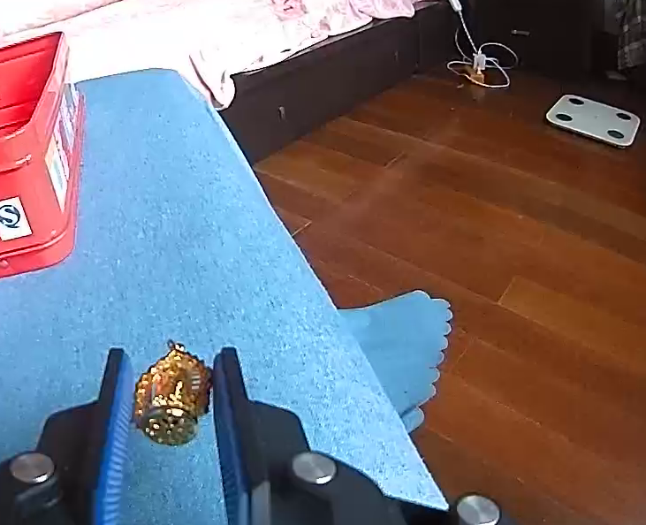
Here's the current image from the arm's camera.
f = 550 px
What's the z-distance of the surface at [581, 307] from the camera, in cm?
About 94.3 cm.
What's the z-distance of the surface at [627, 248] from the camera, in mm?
About 1070 mm.
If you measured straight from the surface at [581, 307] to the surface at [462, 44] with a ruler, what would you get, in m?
About 1.379 m.
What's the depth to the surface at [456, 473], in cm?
About 69.4 cm.
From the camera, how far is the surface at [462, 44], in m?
About 1.975 m.
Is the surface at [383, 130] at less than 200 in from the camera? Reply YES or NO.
YES.
